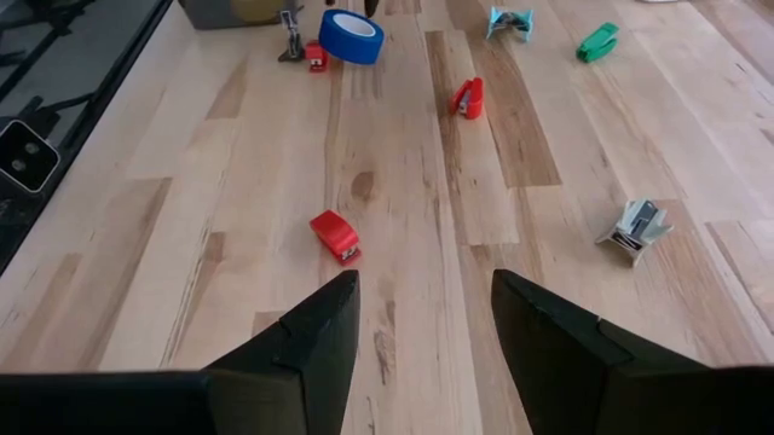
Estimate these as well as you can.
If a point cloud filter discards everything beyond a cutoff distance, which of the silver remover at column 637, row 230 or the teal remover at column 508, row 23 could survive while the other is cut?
The silver remover
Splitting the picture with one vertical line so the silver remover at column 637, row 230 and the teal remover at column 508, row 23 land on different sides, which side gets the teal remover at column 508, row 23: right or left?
Left
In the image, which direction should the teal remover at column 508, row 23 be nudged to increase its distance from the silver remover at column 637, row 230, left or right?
Left
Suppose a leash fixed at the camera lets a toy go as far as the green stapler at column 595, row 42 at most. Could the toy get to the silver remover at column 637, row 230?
Yes
